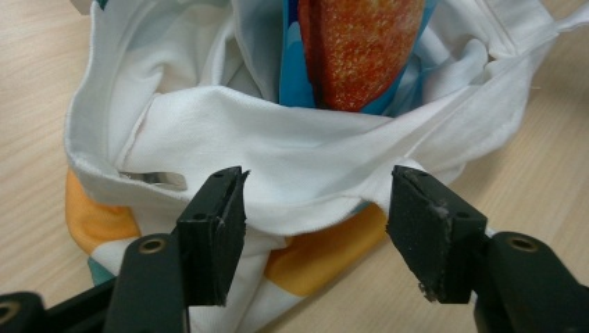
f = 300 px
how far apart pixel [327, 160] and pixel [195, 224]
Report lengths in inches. 3.5 inches
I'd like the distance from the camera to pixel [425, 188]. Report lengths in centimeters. 8.3 centimeters
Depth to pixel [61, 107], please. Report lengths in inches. 8.0 inches
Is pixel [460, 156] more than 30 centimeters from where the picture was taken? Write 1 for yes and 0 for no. 0
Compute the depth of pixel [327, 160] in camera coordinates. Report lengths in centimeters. 14.7 centimeters
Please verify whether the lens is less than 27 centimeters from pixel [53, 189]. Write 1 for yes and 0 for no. 1
